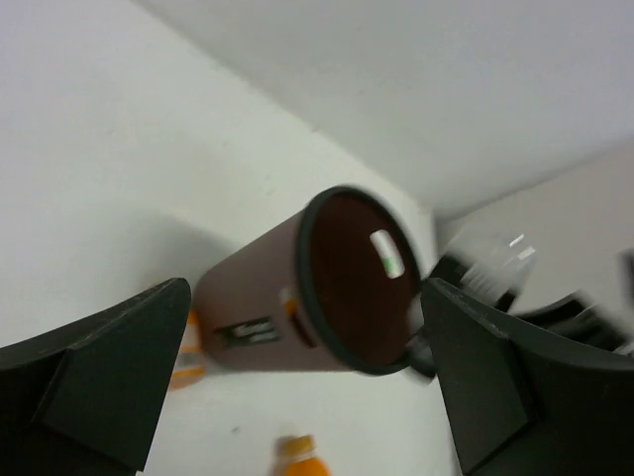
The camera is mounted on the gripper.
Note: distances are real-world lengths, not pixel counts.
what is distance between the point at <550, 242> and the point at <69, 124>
about 0.920 metres

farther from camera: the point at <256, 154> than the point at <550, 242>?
no

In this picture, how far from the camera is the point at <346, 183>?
about 0.827 metres

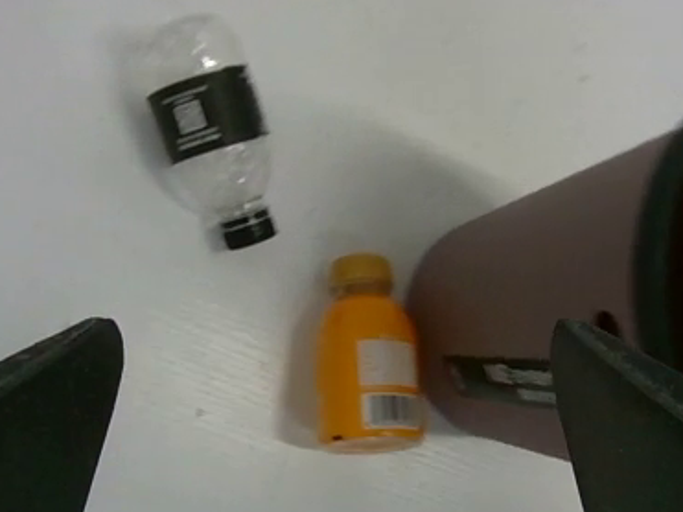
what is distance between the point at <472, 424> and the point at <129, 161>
about 0.265 metres

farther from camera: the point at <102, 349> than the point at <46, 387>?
yes

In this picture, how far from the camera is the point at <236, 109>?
about 0.402 metres

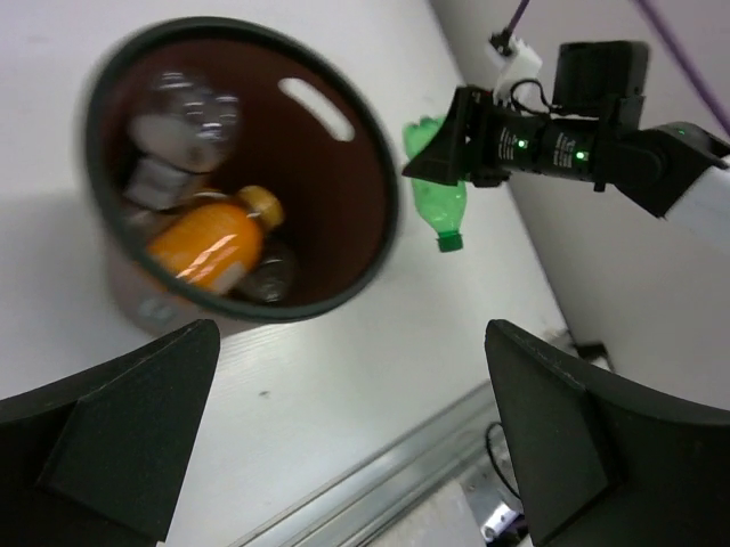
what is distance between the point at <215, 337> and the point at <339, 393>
about 0.381 metres

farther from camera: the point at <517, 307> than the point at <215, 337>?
yes

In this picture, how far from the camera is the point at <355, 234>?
about 0.345 metres

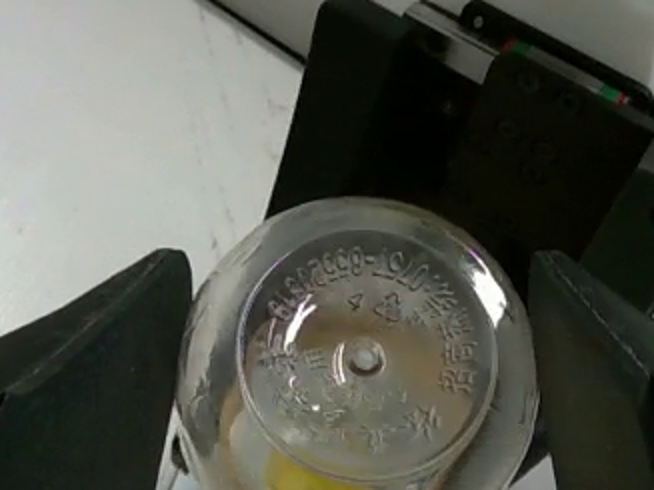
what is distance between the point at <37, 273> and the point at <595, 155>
about 0.404 metres

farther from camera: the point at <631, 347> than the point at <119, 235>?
no

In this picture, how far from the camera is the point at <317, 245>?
about 0.147 metres

